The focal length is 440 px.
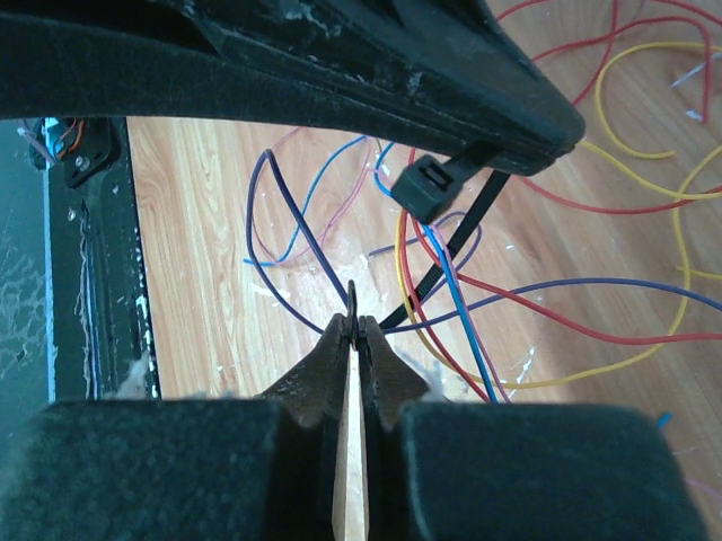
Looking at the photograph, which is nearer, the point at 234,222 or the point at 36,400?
the point at 234,222

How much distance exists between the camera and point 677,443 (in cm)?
17.3

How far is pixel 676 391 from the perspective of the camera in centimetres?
17.7

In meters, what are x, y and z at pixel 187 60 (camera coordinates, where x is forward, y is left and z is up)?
(0.073, 0.028, 0.035)

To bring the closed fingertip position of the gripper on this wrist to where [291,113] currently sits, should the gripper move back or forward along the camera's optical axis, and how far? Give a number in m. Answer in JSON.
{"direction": "back", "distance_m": 0.068}

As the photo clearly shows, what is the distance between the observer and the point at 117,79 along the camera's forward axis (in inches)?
2.89

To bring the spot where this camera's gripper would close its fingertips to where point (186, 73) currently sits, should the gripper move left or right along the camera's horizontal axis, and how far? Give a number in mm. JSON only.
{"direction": "left", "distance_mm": 23}

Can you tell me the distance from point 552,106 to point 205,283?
0.279 meters

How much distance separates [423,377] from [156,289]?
224mm

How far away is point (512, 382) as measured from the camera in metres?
0.206

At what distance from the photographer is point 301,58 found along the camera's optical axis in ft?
0.231

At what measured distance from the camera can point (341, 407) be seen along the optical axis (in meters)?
0.076

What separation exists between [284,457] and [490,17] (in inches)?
3.42

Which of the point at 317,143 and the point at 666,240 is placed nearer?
the point at 666,240

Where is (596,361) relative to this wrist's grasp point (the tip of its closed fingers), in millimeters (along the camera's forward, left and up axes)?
(43, -112, -22)

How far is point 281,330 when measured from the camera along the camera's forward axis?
0.275 m

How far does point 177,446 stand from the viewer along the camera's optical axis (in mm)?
32

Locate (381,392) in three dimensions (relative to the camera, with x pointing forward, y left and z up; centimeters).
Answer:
(8.3, -0.5, -2.4)

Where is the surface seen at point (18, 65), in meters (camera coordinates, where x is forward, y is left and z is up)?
(0.068, 0.053, 0.032)

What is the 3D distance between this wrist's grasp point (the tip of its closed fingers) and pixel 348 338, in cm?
2.9

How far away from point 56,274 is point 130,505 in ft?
1.522

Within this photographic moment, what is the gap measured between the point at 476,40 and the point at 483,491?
0.260 feet

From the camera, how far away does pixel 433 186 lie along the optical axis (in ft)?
0.196

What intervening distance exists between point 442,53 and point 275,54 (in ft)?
0.091

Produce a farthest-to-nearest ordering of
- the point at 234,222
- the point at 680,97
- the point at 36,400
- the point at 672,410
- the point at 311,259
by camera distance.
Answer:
the point at 36,400
the point at 234,222
the point at 311,259
the point at 680,97
the point at 672,410

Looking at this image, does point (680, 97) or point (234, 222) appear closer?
point (680, 97)

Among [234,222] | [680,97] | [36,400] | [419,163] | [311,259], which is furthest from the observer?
[36,400]
